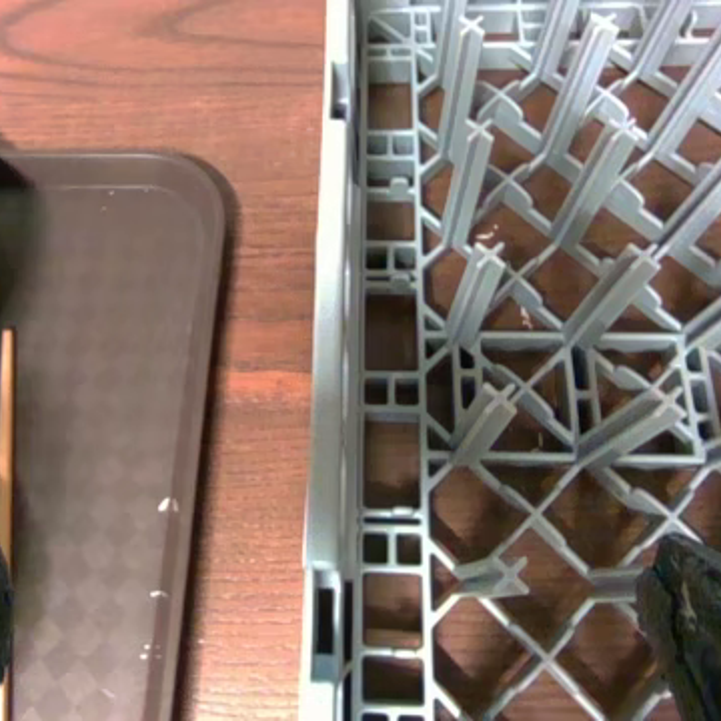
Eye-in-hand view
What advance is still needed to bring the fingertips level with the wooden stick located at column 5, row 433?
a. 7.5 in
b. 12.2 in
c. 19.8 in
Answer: a
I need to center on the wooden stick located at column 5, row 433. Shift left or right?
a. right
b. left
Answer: b
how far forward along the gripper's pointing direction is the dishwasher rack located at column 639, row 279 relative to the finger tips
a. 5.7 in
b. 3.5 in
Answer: a
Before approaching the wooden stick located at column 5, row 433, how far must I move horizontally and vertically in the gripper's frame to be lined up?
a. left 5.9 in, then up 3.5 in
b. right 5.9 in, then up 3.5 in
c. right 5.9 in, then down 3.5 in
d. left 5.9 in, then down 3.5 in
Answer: d
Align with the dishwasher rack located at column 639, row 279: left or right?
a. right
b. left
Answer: a
